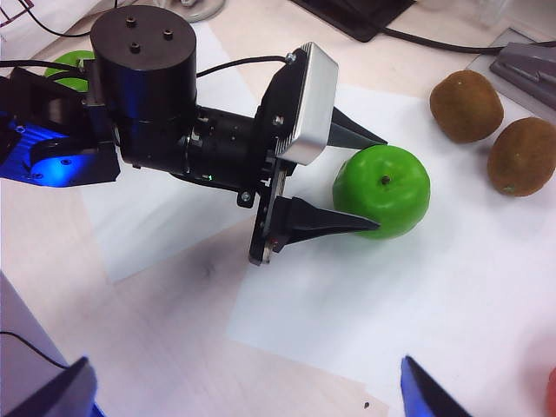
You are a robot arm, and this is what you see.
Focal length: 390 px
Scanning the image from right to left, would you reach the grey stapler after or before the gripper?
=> before
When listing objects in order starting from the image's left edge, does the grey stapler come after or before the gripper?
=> after
